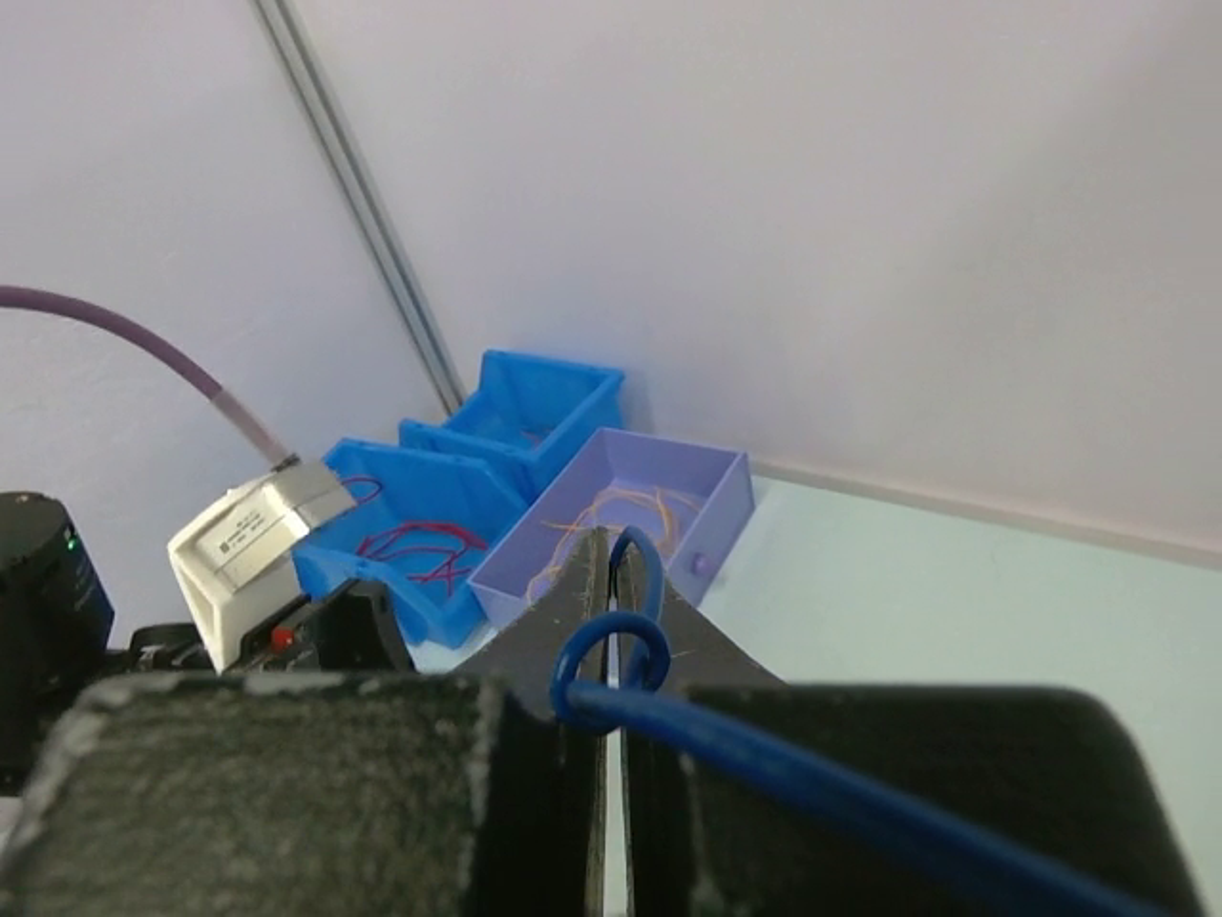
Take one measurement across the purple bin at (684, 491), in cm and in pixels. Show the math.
Real span ≈ 23.0 cm
Opposite edges: (508, 533), (753, 504)
Apparent span = √((753 − 508)² + (533 − 504)²) = 247 px
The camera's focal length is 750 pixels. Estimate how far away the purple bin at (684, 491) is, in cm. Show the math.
Distance from the camera = focal length × real span / apparent span = 750 × 23.0 / 247 = 69.8 cm
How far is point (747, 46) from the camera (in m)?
0.53
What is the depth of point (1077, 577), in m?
0.58
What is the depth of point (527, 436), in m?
0.92
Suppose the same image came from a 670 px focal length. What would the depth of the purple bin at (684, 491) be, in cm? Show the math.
Distance from the camera = focal length × real span / apparent span = 670 × 23.0 / 247 = 62.4 cm
